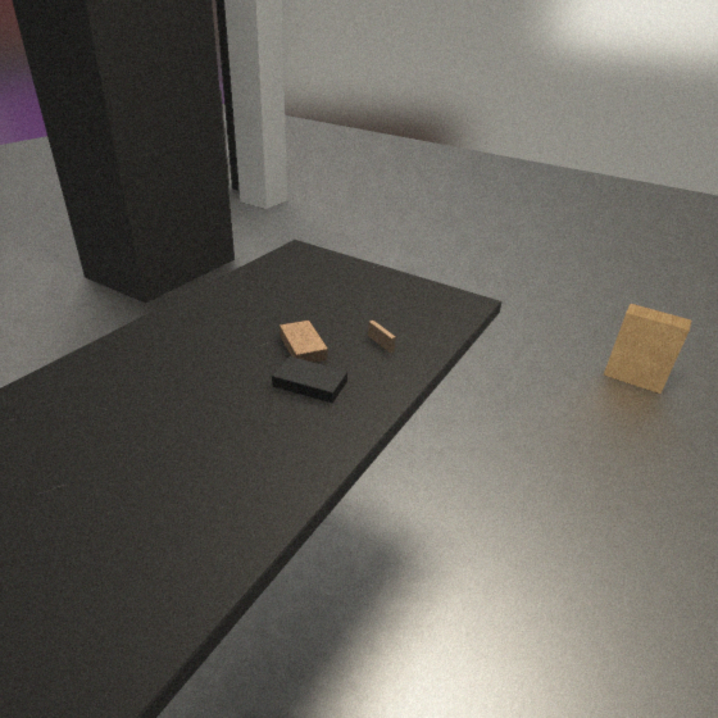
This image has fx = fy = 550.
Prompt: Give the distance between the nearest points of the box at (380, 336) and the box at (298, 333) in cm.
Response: 9

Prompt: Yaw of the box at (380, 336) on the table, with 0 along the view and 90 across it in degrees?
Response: 37

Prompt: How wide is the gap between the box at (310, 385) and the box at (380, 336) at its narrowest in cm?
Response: 11

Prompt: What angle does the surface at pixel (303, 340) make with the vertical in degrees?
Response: 90

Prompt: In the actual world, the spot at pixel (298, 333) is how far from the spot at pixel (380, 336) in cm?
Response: 14

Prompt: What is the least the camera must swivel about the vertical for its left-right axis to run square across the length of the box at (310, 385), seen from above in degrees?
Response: 71

